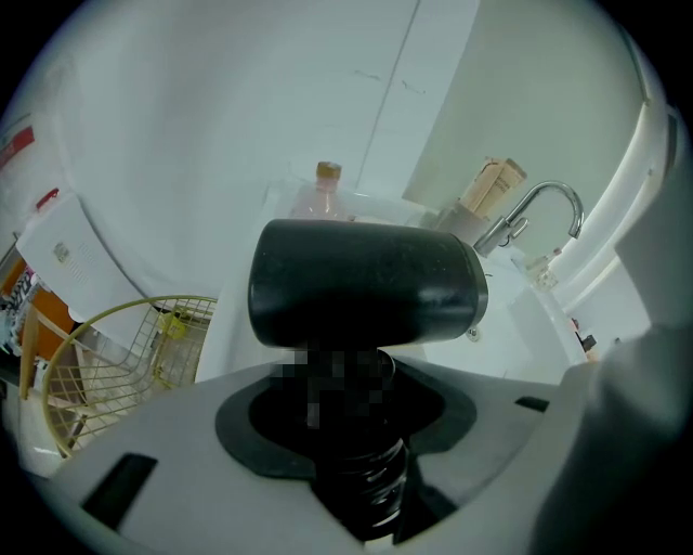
dryer (x, y): column 366, row 284
pixel column 413, row 150 z distance from camera: 9.2 inches
depth reading for the pinkish bottle: 7.8 inches
real distance pixel column 240, row 176 to pixel column 433, row 258: 13.8 inches
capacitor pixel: Not visible
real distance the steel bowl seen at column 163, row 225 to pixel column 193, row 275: Steel bowl not visible
chrome faucet in view: Yes
